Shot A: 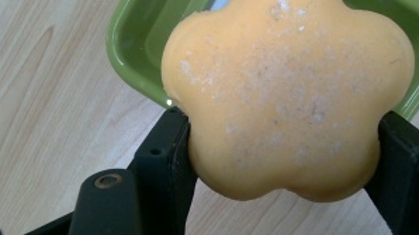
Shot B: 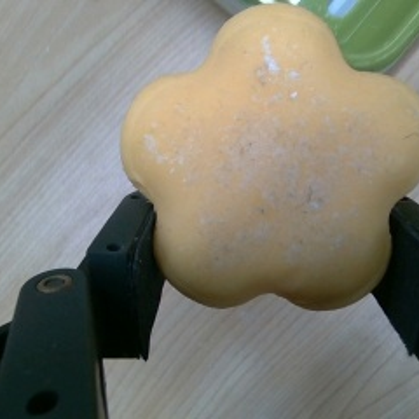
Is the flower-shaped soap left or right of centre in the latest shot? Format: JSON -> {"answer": "right"}
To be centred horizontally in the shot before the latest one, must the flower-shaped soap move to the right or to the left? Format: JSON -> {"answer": "left"}
